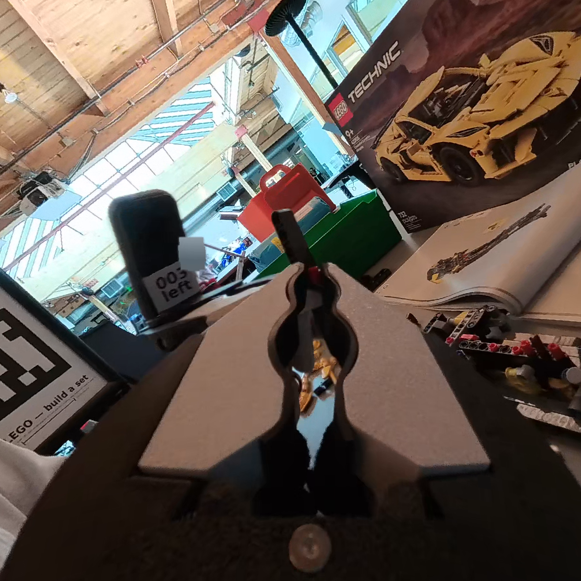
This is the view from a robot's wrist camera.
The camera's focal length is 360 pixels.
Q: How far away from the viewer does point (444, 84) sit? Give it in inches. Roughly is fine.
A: 16 inches, roughly.
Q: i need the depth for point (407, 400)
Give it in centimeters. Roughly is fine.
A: Roughly 7 centimeters from the viewpoint.
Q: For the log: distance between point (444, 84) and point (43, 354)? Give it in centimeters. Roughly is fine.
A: I get 76 centimeters.
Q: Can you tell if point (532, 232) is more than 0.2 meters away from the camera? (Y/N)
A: Y
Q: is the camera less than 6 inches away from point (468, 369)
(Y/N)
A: Y
